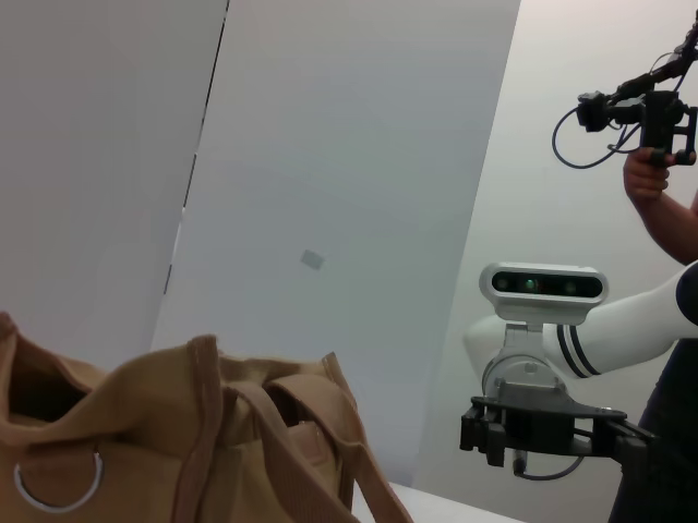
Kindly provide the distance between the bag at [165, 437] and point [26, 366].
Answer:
A string stretched from the bag at [165, 437] to point [26, 366] would measure 0.082 m.
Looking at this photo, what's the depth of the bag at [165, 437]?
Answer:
Looking through the camera, the bag at [165, 437] is about 0.282 m away.
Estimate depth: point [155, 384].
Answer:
In this image, the depth of point [155, 384] is roughly 0.277 m.
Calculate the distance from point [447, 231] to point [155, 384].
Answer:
In the real scene, point [447, 231] and point [155, 384] are separated by 0.679 m, point to point.
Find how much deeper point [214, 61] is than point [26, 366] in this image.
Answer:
With point [26, 366] set to zero depth, point [214, 61] sits at 0.627 m.
